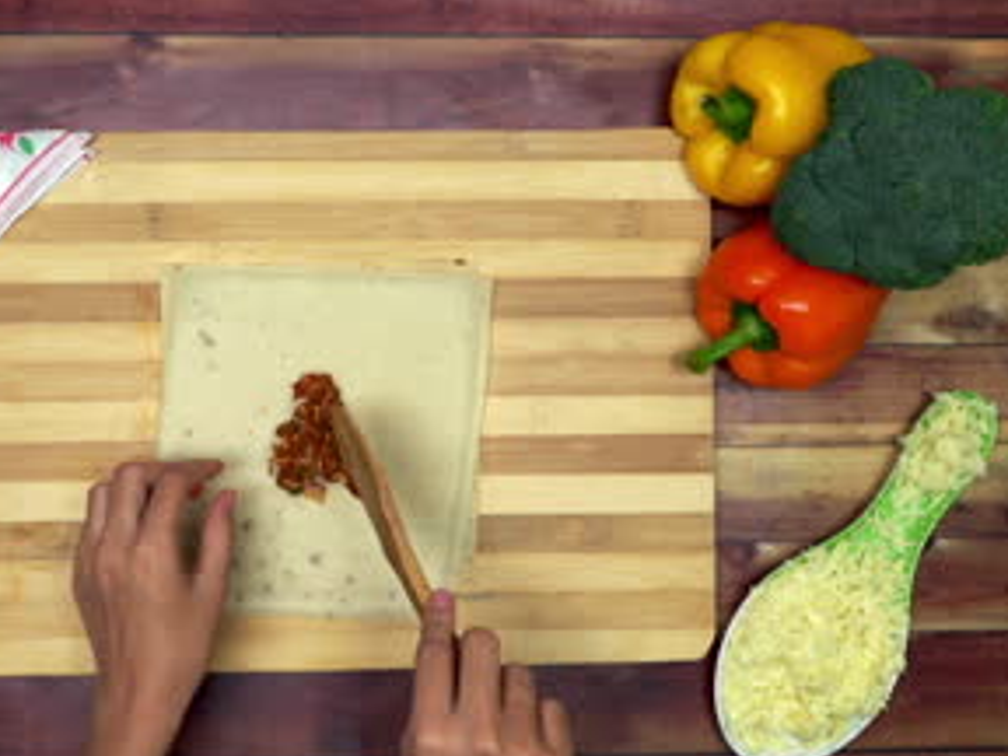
Compute the depth of the white spoon with grated cheese seen at 845,603 in camera coordinates. Answer in mm. Answer: 665 mm.
how far away is the green broccoli seen at 908,180 from the point at 575,260
Answer in mm. Answer: 162 mm.
More than 980 mm between the camera and the green broccoli? (yes/no) Answer: No.
Quick one: depth of the red bell pepper seen at 778,313, in mm? Answer: 609 mm.
Compute the depth of the yellow bell pepper seen at 757,103 in camera coordinates. Answer in mm. Answer: 600 mm.
Roughly how far is the white spoon with grated cheese seen at 845,603 from the red bell pepper seen at 778,313 in the actual scene, in mm? Answer: 160 mm.
